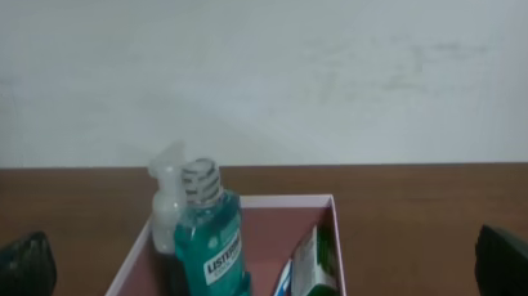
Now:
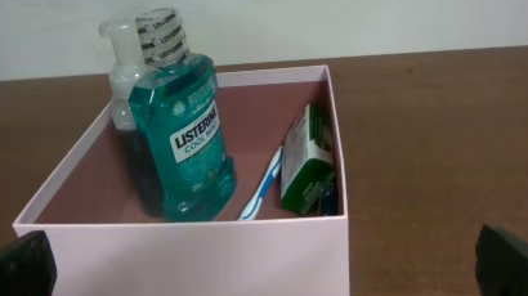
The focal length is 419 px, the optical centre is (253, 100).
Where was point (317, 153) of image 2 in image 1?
[323, 278]
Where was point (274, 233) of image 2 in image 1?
out of view
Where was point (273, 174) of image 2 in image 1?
[284, 288]
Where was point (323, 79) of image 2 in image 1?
[328, 205]
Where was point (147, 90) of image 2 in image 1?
[189, 228]
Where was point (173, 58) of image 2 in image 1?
[211, 202]
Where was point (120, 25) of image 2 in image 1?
[166, 166]
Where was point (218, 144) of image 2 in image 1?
[239, 264]
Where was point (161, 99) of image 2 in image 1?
[199, 235]
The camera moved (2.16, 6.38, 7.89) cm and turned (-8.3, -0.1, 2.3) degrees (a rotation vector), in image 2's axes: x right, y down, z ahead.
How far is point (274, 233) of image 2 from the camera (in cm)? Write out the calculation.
In image 1: out of view, so can't triangulate
Depth by eye ≈ 21.9 cm
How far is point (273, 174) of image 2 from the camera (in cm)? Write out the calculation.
In image 1: (284, 288)
Lens distortion: small
With the camera's turn undone = (284, 288) rotated by (8.3, 0.1, -2.3) degrees = (289, 218)
Shift in y = 218 − 174 = 44 px
Pixels from centre = 218 − 100 = 118 px
Depth = (focal length × move down − pixels from centre × move ahead) ÷ shift = (419 × 6.38 − 118 × 7.89) ÷ 44 = (2673.22 − 931.02) ÷ 44 = 1742.2 ÷ 44 = 39.6 cm
